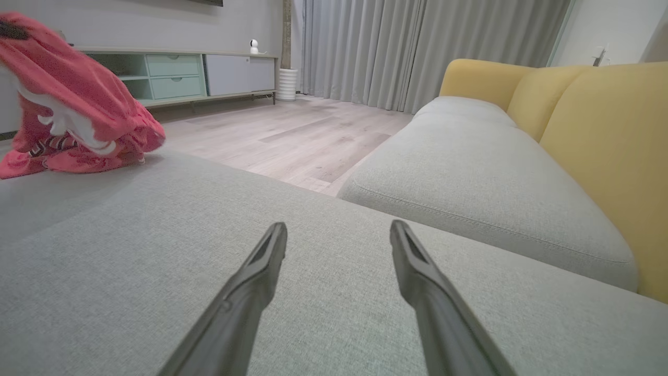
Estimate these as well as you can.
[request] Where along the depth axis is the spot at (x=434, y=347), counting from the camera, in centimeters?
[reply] 6.4
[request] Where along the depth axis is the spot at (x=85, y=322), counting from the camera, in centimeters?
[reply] 17.4
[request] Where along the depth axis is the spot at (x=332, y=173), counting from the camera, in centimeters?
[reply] 143.2
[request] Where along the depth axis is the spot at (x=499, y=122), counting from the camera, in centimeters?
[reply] 127.7
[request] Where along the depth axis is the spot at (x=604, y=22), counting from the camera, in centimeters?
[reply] 159.3
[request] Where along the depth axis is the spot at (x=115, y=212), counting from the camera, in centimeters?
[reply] 28.9
